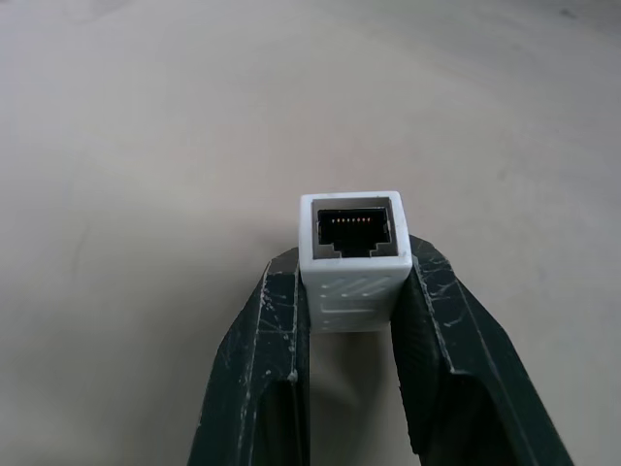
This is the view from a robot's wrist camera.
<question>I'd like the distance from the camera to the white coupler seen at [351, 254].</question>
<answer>~0.081 metres</answer>
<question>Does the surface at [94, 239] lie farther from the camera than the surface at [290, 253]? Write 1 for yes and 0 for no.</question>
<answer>1</answer>
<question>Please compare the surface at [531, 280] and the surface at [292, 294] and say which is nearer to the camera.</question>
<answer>The surface at [292, 294]</answer>
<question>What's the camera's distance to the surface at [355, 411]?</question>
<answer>~0.086 metres</answer>
